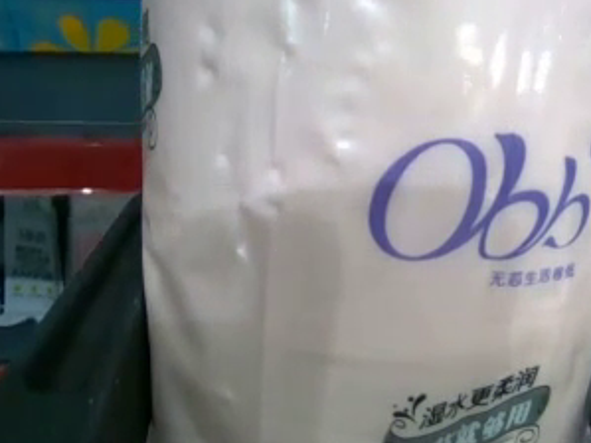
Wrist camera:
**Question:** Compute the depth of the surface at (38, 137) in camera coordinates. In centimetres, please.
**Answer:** 40.0 cm

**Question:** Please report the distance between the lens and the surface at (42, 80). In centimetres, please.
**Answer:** 42.0 cm

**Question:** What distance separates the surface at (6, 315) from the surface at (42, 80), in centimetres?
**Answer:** 38.7 cm

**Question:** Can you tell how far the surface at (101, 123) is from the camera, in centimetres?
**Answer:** 40.9 cm

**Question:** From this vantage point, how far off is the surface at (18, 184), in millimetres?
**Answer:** 410 mm

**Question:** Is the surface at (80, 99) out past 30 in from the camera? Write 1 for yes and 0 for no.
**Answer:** 0

